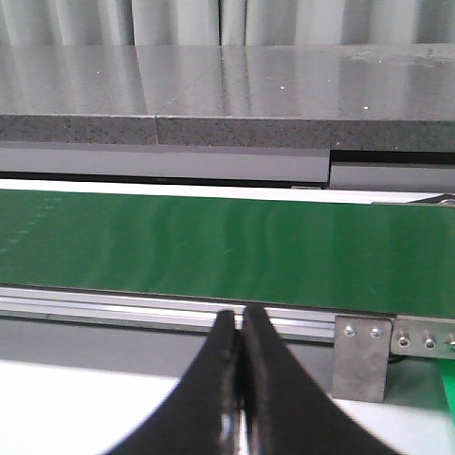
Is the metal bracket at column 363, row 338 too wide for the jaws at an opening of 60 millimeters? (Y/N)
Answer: N
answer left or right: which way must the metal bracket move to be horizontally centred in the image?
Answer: left
